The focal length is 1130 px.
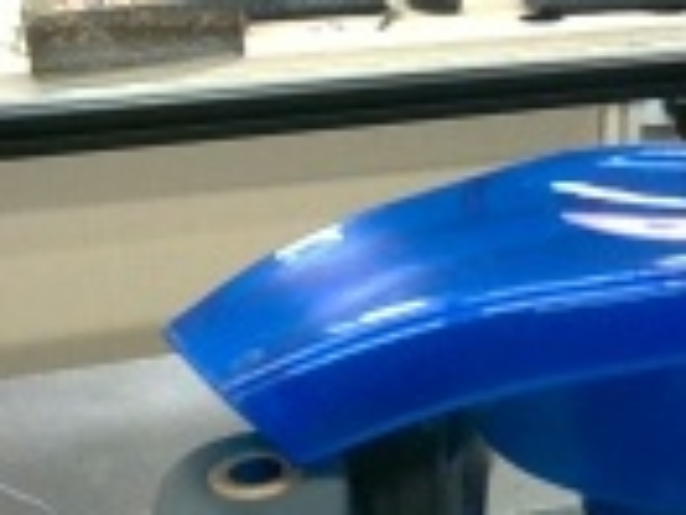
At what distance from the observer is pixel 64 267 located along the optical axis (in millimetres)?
1571

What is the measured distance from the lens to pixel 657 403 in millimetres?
75

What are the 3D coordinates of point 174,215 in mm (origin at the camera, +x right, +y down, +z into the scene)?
(-215, -57, 1572)

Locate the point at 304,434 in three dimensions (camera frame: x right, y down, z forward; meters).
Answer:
(-0.002, 0.012, 0.077)

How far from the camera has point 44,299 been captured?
5.188 feet

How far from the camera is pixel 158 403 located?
2225 millimetres

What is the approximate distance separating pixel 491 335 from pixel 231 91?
0.967m

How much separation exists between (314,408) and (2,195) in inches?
59.03

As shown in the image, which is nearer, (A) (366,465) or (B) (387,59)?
(A) (366,465)

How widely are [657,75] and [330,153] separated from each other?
59.2 centimetres

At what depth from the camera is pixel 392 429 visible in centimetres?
7.6

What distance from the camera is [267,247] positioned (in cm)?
161.5

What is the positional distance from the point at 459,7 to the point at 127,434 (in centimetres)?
97.8

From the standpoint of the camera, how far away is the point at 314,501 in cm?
7.3

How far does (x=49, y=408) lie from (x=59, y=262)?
29.47 inches

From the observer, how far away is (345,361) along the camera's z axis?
75mm

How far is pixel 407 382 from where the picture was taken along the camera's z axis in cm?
7.5

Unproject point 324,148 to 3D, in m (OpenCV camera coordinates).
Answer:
(-0.019, -0.151, 1.580)

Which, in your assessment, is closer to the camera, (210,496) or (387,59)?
(210,496)

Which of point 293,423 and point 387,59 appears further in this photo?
point 387,59

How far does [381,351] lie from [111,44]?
4.796ft
